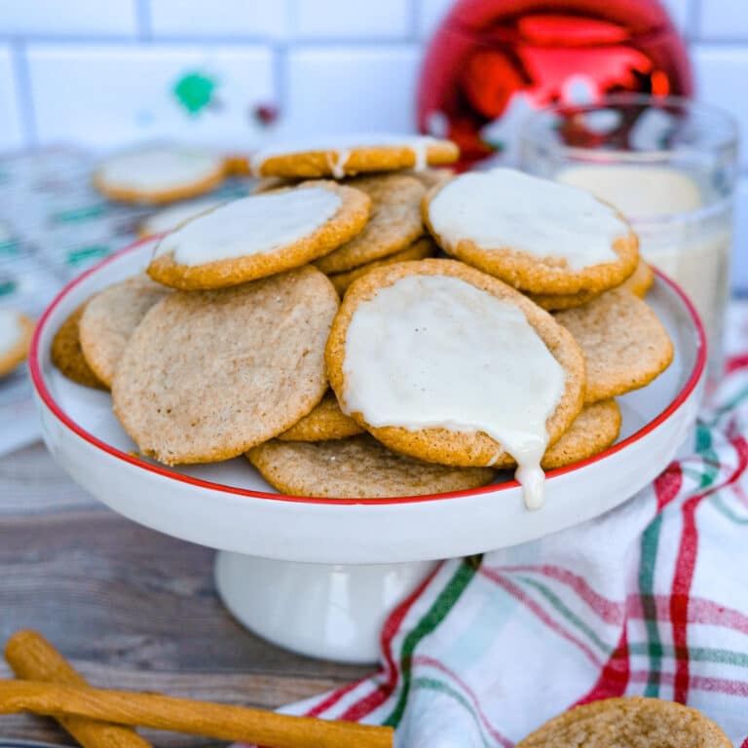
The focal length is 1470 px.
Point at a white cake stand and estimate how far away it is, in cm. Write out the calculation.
Location: (342, 542)
Endpoints: (79, 483), (673, 454)
Size in pixels = √((673 - 79)² + (483 - 454)²) = 595 px
Physical size ≈ 16.5 cm
Depth = focal length × physical size / size in pixels = 1470 × 16.5 / 595 = 40.8 cm
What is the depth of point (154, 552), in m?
0.519
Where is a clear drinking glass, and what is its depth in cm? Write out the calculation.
Location: (653, 184)
Endpoints: (582, 104), (729, 291)
Size in pixels = √((729 - 582)² + (291 - 104)²) = 238 px
Physical size ≈ 9.7 cm
Depth = focal length × physical size / size in pixels = 1470 × 9.7 / 238 = 59.9 cm
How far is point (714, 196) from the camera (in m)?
0.597
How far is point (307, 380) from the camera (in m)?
0.406
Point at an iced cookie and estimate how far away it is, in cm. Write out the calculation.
Location: (454, 368)
Endpoints: (337, 316), (571, 421)
Size in pixels = √((571 - 337)² + (421 - 316)²) = 256 px
Physical size ≈ 7.0 cm
Depth = focal length × physical size / size in pixels = 1470 × 7.0 / 256 = 40.2 cm
